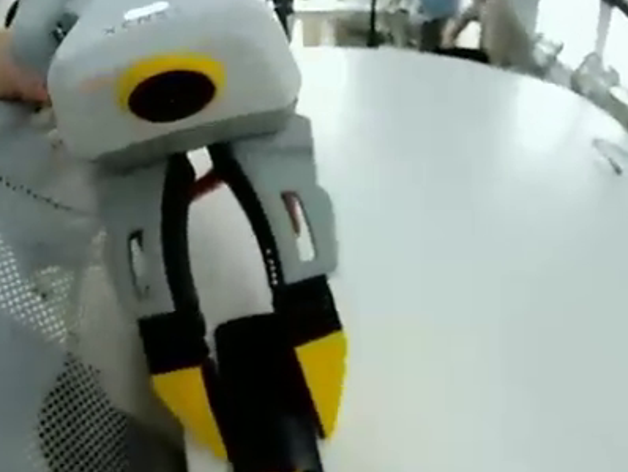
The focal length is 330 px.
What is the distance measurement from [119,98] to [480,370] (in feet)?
0.634

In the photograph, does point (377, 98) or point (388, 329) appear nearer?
point (388, 329)

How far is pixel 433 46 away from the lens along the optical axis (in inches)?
71.91

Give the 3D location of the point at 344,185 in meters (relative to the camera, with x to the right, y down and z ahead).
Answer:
(0.025, -0.041, 0.264)

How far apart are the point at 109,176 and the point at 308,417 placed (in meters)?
0.129

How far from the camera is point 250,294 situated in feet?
0.615

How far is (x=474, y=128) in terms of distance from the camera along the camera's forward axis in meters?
0.370

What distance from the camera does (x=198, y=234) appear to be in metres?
0.224

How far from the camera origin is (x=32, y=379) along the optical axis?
0.393 ft

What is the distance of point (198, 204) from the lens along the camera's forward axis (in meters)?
0.249

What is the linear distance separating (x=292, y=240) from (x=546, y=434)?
0.167m

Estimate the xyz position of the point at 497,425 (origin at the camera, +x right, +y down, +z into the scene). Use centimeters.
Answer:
(9.7, 8.8, 13.1)

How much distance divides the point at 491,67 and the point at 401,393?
88.3 centimetres

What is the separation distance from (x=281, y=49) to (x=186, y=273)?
0.307ft

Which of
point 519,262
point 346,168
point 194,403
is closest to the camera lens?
point 194,403

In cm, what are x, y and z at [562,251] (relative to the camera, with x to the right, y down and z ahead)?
(20.7, -0.1, 22.4)

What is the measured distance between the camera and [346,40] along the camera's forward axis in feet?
7.149

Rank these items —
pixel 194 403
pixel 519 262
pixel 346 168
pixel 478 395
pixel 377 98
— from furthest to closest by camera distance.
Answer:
pixel 377 98 → pixel 346 168 → pixel 519 262 → pixel 478 395 → pixel 194 403

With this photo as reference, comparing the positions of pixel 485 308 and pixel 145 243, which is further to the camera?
pixel 485 308

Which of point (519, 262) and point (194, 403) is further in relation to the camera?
point (519, 262)

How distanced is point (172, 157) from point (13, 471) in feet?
0.535

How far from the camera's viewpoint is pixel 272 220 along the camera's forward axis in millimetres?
126

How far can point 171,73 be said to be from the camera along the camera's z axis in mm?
69
